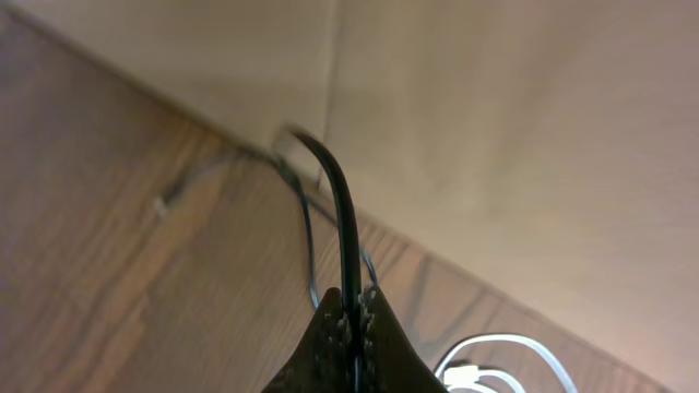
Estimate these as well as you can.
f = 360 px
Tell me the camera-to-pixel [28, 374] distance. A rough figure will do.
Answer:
0.28 metres
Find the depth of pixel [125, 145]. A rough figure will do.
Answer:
0.32 metres
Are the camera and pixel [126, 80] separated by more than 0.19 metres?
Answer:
yes
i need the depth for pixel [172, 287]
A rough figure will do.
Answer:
0.30 metres
